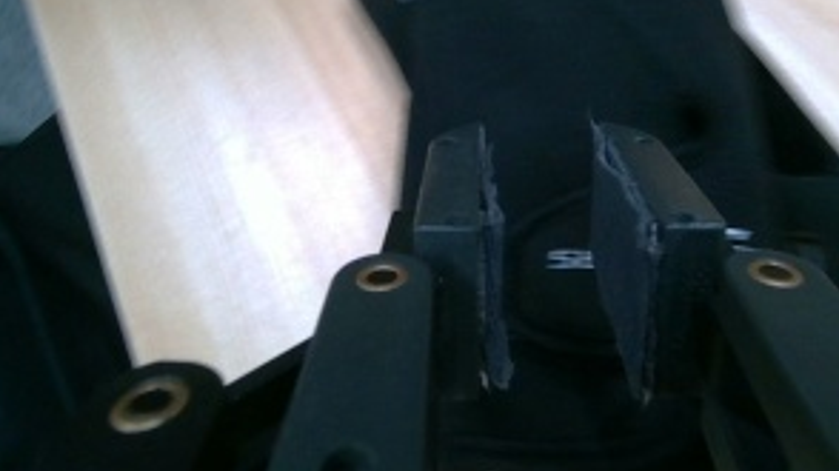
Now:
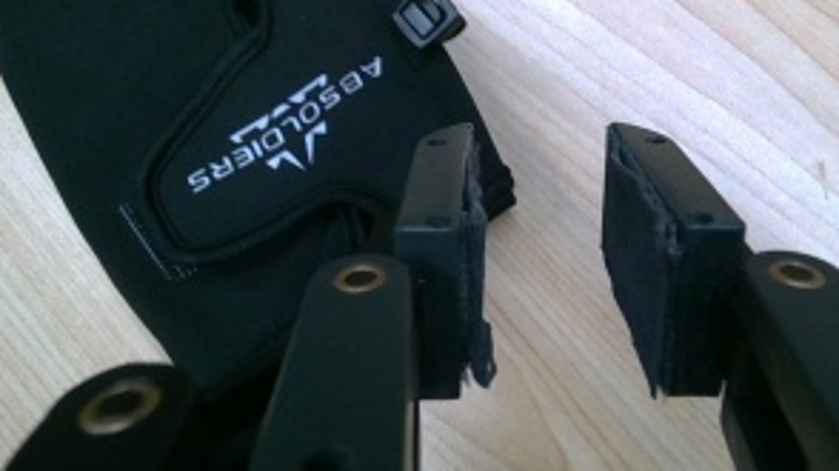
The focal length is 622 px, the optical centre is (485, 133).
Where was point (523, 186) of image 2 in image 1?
out of view
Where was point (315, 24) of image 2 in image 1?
[722, 171]
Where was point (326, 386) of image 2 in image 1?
on the gripper
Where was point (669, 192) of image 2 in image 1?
on the gripper
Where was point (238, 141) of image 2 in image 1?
hidden
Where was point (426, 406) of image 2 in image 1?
out of view
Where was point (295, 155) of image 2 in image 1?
hidden
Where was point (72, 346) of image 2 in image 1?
hidden
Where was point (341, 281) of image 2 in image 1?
on the gripper
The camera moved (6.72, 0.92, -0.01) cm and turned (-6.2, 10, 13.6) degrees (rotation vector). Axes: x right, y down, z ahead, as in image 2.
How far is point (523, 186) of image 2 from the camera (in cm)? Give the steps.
In image 1: out of view, so can't triangulate
Depth ≈ 16.7 cm
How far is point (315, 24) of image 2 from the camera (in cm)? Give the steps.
In image 1: (722, 171)
Lens distortion: small
Corrected for the turn = (722, 171) rotated by (6.2, -10, -13.6) degrees = (600, 62)
Parallax in x = 600 − 315 = 285 px
Pixels from centre = 600 − 485 = 115 px
Depth = (focal length × move right − pixels from centre × move ahead) / parallax = (622 × 6.72 − 115 × (-0.01)) / 285 = (4179.84 − (-1.15)) / 285 = 4180.99 / 285 = 14.7 cm
